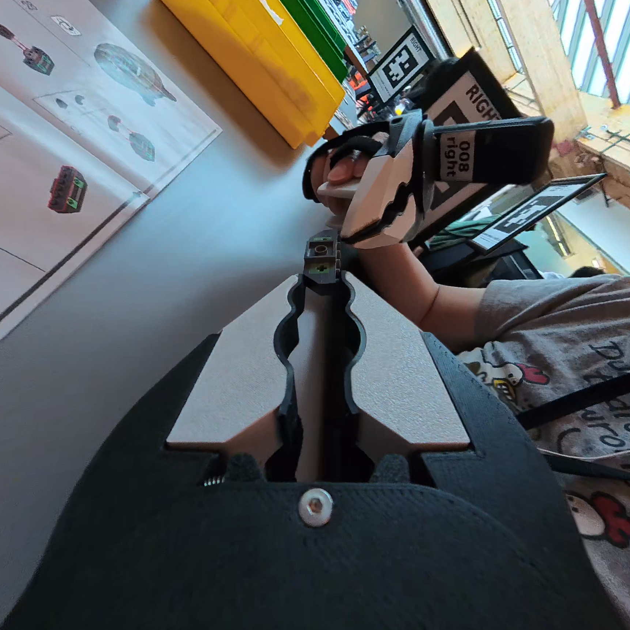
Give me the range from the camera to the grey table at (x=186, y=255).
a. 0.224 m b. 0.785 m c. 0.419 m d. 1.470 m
a
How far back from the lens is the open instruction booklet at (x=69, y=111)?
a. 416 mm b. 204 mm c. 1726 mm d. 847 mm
b
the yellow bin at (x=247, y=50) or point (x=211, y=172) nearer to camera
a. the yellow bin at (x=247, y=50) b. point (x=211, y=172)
b
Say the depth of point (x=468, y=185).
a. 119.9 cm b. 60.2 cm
b
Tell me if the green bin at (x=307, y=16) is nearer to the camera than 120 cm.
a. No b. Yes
b
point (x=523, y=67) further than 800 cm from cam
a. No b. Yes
a
